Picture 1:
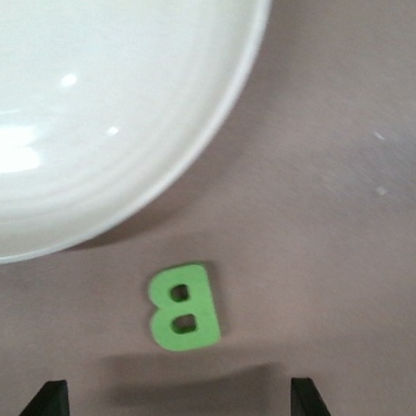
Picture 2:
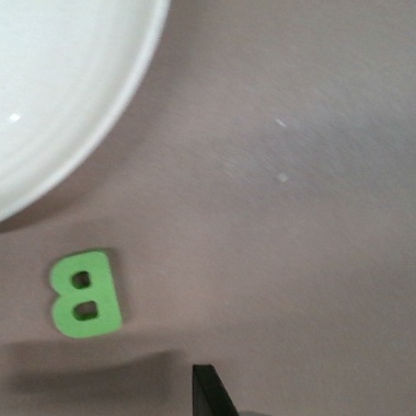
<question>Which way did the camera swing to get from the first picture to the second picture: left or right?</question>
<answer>right</answer>
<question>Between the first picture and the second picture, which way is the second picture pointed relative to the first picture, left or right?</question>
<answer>right</answer>
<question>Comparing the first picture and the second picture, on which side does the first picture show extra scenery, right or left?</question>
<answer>left</answer>
